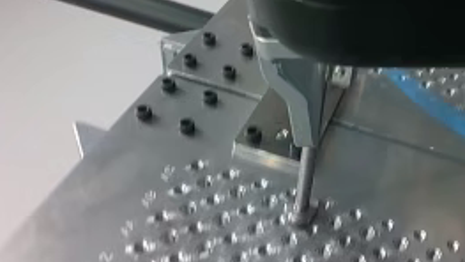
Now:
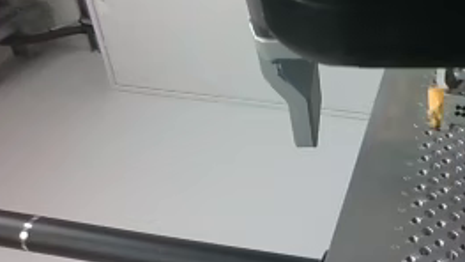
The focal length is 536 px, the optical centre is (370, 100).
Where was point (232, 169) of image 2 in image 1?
hidden
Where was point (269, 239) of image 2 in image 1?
hidden
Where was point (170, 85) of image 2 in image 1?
out of view
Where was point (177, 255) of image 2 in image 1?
out of view
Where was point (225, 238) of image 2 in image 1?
hidden
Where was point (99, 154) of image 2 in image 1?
out of view
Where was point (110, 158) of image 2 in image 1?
hidden
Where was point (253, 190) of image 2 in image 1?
hidden
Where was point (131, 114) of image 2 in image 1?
out of view
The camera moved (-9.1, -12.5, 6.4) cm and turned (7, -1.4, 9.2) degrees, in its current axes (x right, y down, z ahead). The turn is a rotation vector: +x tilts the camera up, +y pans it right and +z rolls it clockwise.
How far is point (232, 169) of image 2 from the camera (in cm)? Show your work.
Match in image 1: hidden, so can't triangulate
Depth by eye ≈ 153.7 cm
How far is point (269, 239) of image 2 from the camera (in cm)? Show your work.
Match in image 1: hidden, so can't triangulate
Depth by eye ≈ 133.4 cm
